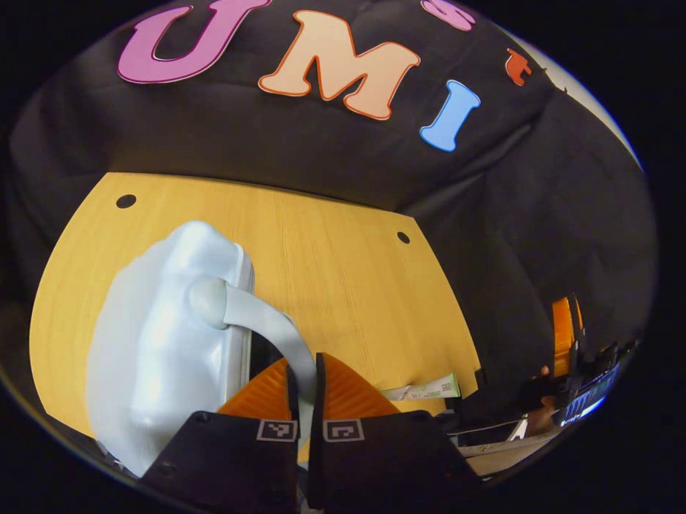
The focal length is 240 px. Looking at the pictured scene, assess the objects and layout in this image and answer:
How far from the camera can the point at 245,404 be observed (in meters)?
0.077

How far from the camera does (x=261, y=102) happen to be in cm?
38.1

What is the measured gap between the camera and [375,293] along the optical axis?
1.844 feet

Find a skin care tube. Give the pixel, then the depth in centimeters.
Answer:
(427, 390), 35.6 centimeters

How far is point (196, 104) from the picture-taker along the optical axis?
32.5cm

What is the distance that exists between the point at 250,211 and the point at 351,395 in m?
0.552

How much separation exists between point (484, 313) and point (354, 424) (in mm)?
1099

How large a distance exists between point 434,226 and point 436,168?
1.104 feet

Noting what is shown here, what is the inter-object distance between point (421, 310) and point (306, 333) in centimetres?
34.0

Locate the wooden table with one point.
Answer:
(340, 271)

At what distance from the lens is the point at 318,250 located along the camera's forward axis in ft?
1.862

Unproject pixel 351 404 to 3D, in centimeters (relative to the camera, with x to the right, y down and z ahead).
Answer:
(0.7, 7.4, 8.5)

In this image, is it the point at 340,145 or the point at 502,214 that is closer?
the point at 340,145

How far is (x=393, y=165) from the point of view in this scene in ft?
2.132

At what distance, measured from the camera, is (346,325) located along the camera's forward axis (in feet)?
1.524

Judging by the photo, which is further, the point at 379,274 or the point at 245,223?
the point at 379,274

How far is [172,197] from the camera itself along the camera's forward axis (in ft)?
1.492

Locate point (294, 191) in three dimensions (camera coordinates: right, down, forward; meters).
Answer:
(-0.143, -0.229, 0.681)
